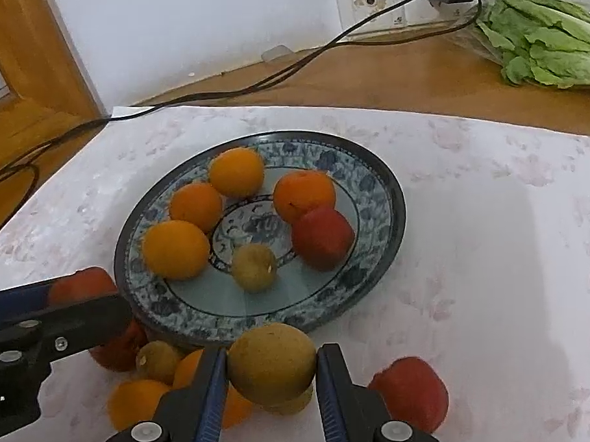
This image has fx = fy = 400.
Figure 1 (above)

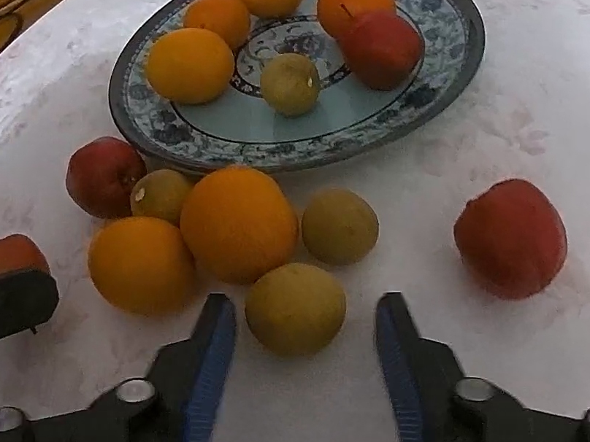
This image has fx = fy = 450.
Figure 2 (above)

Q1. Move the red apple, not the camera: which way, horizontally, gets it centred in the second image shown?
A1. right

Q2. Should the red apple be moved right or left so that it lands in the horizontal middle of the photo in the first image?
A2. left

